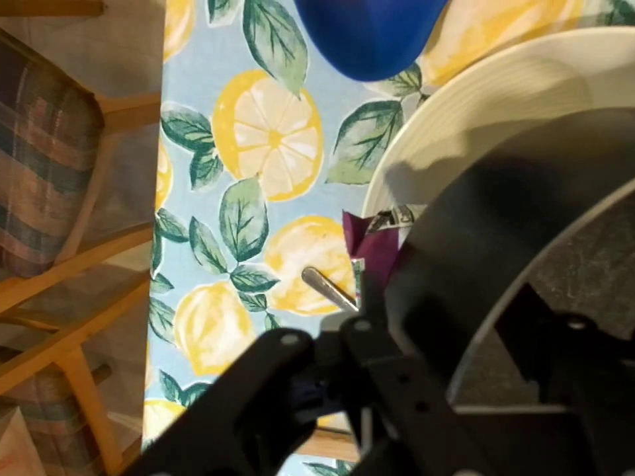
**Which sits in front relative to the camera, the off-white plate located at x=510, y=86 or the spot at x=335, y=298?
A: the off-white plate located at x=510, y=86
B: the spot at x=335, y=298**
A: the off-white plate located at x=510, y=86

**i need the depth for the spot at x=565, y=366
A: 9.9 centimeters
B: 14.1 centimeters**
A: 9.9 centimeters

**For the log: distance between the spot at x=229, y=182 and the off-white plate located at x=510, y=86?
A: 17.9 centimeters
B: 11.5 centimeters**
A: 17.9 centimeters

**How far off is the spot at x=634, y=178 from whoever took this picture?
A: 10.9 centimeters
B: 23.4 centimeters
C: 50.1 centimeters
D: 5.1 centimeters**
A: 10.9 centimeters

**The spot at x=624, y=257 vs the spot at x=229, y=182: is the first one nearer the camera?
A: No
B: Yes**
B: Yes

